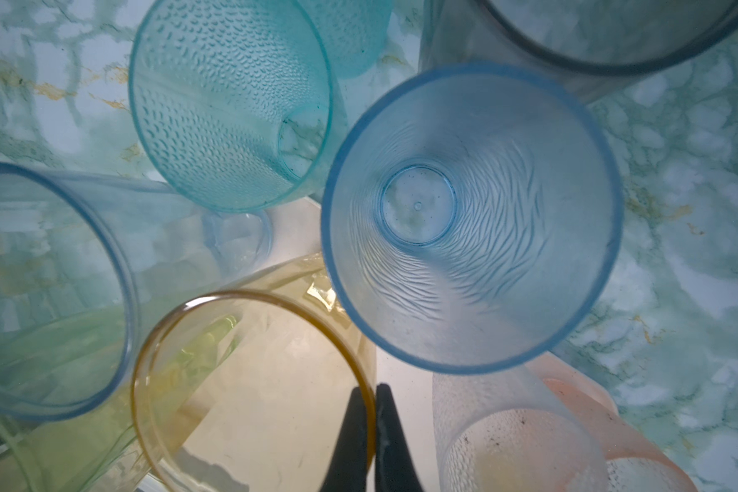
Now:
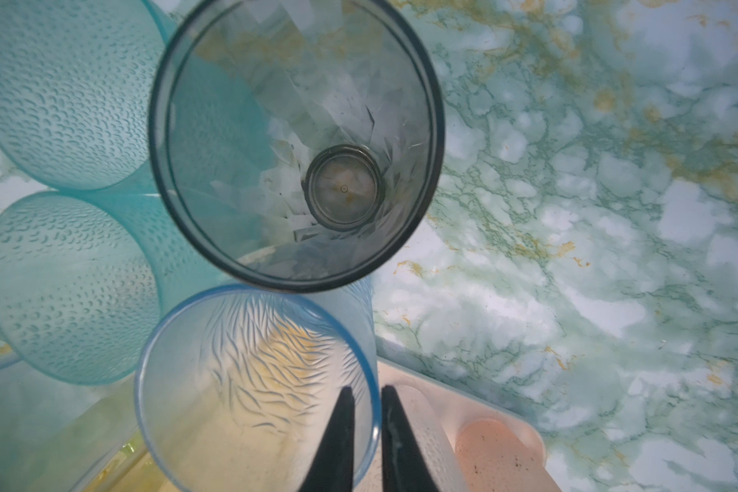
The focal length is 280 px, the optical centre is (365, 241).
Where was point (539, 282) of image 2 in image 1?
[644, 244]
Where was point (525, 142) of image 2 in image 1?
[665, 86]
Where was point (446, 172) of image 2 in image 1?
hidden
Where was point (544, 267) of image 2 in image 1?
[654, 228]
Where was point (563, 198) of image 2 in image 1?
[692, 155]
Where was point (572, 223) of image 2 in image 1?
[695, 185]
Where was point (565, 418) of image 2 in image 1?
[637, 395]
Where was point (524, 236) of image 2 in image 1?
[640, 190]
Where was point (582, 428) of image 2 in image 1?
[654, 409]
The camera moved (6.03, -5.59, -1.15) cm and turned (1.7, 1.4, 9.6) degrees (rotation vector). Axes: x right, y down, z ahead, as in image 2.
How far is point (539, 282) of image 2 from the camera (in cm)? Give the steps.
Match in image 1: (644, 244)
Lens distortion: small
With the camera's turn undone = (644, 244) rotated by (-1.7, -1.4, -9.6) degrees = (628, 207)
Shift in x = 628 − 539 = 89 px
Pixels from centre = 628 − 365 = 263 px
Depth = (focal length × move right − pixels from centre × move ahead) / shift = (280 × 6.03 − 263 × (-1.15)) / 89 = (1688.4 − (-302.45)) / 89 = 1990.85 / 89 = 22.4 cm
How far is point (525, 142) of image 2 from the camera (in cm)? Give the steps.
Match in image 1: (665, 86)
Lens distortion: small
With the camera's turn undone = (665, 86) rotated by (-1.7, -1.4, -9.6) degrees = (618, 55)
Shift in x = 618 − 525 = 93 px
Pixels from centre = 618 − 365 = 253 px
Depth = (focal length × move right − pixels from centre × move ahead) / shift = (280 × 6.03 − 253 × (-1.15)) / 93 = (1688.4 − (-290.95)) / 93 = 1979.35 / 93 = 21.3 cm
